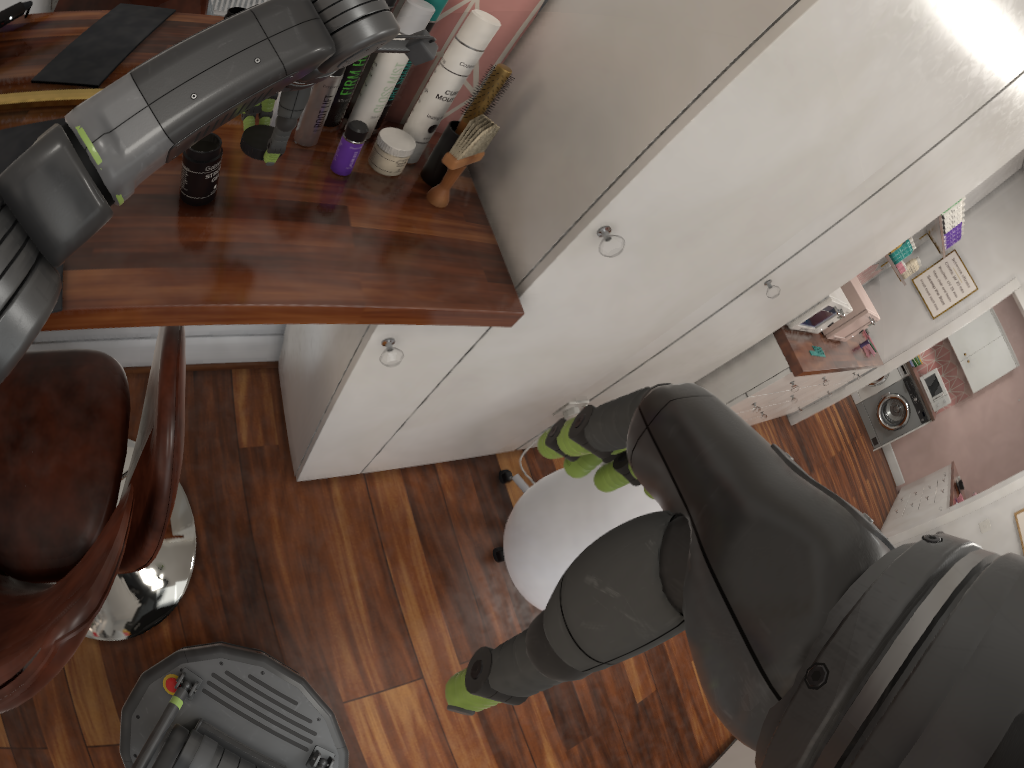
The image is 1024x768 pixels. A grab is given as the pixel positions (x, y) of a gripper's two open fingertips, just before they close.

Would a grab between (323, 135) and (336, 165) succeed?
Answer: No

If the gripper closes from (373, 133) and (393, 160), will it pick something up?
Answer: No

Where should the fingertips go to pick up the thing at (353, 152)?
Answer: [[335, 136], [368, 148]]

